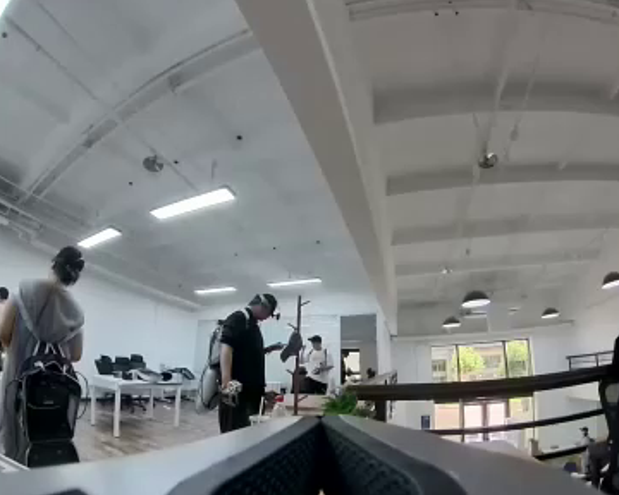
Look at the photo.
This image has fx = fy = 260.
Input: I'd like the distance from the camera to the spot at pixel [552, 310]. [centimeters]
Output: 523.4 cm
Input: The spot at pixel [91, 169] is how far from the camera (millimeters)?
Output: 3268 mm
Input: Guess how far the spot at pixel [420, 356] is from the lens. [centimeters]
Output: 614.3 cm
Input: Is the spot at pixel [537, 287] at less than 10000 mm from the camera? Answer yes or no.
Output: Yes
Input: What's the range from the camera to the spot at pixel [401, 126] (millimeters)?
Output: 2842 mm
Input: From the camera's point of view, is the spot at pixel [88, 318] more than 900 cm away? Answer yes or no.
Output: No
